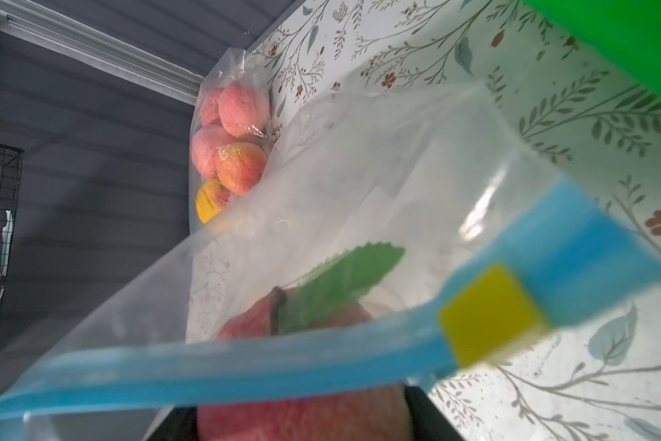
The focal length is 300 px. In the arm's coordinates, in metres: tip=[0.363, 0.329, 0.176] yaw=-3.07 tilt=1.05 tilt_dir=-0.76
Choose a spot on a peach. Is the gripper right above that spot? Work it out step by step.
Peach: pixel (242, 159)
Where the gripper would land: (311, 402)
Gap right in the picture ≈ -0.252 m
Gap up in the picture ≈ 0.197 m
Picture right, in the arm's axes = (cos(yaw), sin(yaw)) = (cos(-3.07), sin(-3.07)) = (-0.997, -0.072)
Picture up, in the arm's axes = (-sin(yaw), cos(yaw)) = (0.072, -0.997)
Move = gap right * picture right + gap up * picture up = -0.252 * (-0.997, -0.072) + 0.197 * (0.072, -0.997) = (0.265, -0.178) m
Target = tip + move = (0.363, 0.329) + (0.265, -0.178) = (0.628, 0.151) m
Length of the move = sqrt(0.265^2 + (-0.178)^2) = 0.319 m
Lined up (within 0.02 m)? 0.319 >= 0.02, so no
